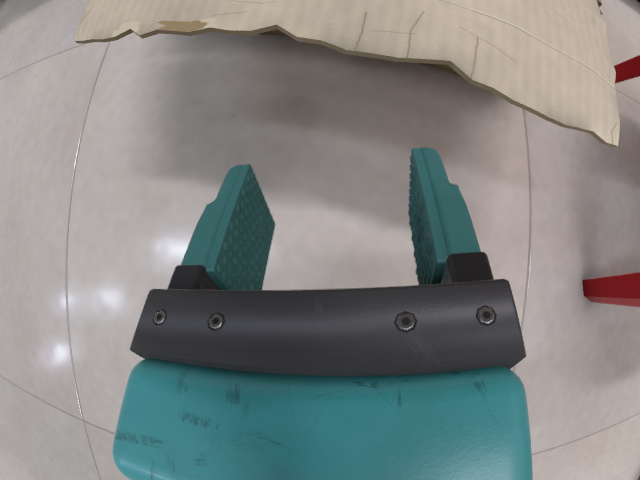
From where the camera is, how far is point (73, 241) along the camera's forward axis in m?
0.271

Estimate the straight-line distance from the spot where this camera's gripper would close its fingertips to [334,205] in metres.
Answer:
0.138

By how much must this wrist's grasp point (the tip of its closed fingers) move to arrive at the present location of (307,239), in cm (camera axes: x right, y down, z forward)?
(-1.7, 2.1, 13.8)

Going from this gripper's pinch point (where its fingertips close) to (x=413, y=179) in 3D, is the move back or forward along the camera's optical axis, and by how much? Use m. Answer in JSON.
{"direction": "back", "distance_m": 0.022}

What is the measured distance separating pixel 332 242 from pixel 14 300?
438 millimetres

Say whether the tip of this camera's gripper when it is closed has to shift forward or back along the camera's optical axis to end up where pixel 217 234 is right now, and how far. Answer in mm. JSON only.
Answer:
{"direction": "back", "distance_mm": 32}

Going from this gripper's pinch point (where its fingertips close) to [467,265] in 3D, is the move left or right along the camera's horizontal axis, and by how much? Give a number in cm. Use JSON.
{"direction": "right", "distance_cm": 3.1}

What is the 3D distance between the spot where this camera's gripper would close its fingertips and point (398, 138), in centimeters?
16.9

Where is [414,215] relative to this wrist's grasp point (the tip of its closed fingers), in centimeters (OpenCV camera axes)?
(3.0, 1.2, -1.4)

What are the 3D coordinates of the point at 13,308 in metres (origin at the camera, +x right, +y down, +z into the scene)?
(-0.425, 0.095, 0.271)

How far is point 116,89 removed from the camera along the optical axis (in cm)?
27.4

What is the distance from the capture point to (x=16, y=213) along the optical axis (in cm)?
27.4

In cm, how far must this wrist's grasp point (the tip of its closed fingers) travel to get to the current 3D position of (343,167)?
14.6

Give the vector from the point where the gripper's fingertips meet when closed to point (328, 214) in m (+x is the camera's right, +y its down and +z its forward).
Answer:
(0.001, -0.001, 0.138)

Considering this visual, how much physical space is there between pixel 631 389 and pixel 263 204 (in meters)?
0.564

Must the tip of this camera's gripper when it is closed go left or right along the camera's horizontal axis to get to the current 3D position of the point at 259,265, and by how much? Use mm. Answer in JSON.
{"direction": "left", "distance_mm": 31}

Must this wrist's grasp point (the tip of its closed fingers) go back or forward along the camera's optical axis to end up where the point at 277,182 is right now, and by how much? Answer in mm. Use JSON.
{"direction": "forward", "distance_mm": 139}

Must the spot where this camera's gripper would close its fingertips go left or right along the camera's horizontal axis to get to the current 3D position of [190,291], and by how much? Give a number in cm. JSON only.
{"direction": "left", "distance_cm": 4.1}

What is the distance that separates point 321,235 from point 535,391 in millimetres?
297

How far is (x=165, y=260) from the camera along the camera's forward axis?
0.269 meters
